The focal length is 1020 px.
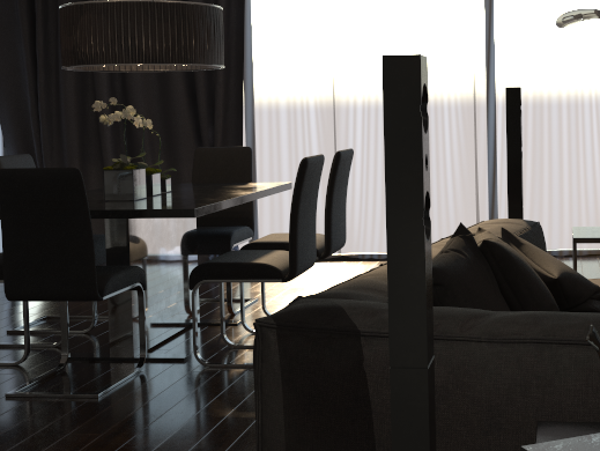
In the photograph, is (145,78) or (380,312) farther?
(145,78)

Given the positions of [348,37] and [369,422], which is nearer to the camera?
[369,422]

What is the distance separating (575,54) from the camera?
7.57 meters

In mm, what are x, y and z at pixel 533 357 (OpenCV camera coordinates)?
(503, 288, 2176)

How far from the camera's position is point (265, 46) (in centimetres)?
800

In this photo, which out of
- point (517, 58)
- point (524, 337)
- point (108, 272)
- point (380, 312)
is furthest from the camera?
point (517, 58)

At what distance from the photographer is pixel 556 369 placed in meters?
2.15

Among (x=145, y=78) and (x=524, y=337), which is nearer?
(x=524, y=337)

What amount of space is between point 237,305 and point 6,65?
312 centimetres

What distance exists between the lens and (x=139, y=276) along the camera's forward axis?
4.82 m

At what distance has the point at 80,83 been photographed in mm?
8010

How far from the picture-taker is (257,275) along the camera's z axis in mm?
4753

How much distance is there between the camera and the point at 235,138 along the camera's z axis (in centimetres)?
797

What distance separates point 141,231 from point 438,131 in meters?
3.32

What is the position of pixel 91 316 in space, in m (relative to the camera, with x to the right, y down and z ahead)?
(-1.19, 0.52, 6.18)

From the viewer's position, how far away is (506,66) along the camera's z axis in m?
7.69

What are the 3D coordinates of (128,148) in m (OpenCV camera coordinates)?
(-1.30, -0.60, 8.07)

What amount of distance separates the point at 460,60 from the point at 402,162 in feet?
19.9

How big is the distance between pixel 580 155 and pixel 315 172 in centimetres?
353

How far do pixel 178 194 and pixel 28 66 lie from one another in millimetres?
3224

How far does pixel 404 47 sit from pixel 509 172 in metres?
3.20

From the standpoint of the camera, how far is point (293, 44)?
7.91 metres

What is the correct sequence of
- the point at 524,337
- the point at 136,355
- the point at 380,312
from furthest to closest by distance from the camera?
the point at 136,355, the point at 380,312, the point at 524,337
